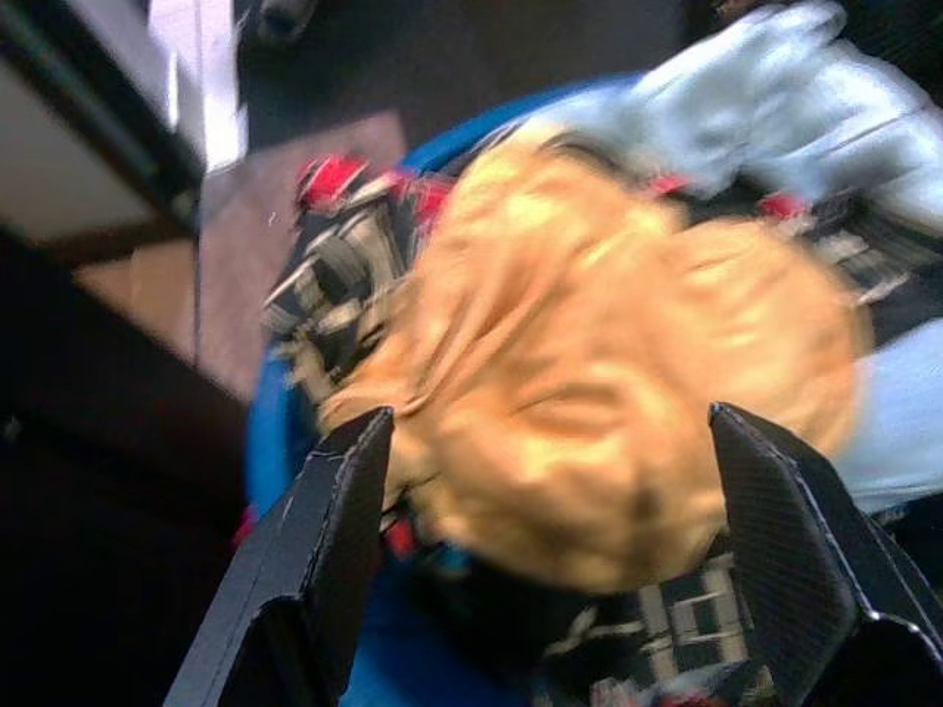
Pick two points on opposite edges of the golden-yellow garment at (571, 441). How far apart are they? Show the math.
Real span ≈ 13.2 cm
Opposite edges: (497, 563), (704, 224)
Span in the image = √((704 − 497)² + (563 − 224)²) = 397 px
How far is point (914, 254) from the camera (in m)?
0.222
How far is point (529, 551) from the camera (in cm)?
20.4
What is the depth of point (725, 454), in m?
0.112
